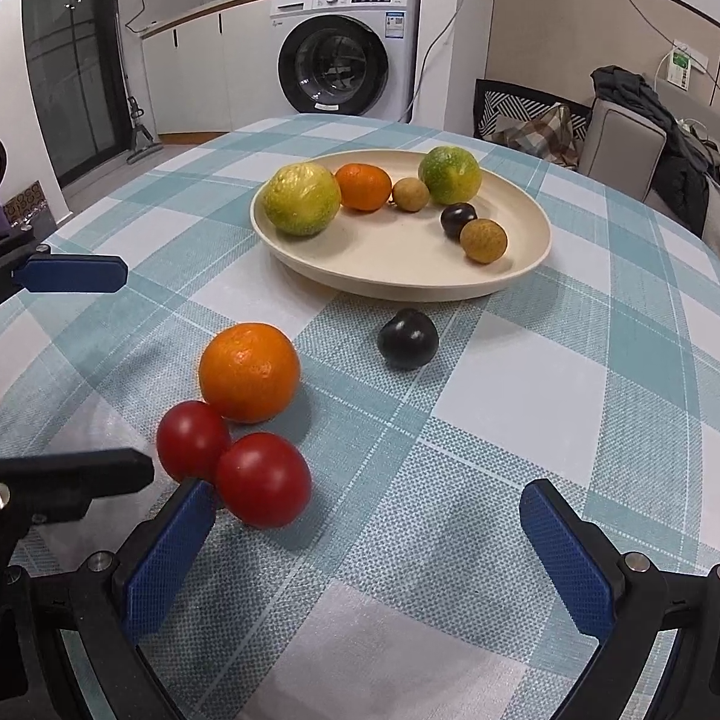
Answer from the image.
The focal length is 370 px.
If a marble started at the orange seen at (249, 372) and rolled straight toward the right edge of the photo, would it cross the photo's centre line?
yes
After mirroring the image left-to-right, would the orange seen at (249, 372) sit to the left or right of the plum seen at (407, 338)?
right
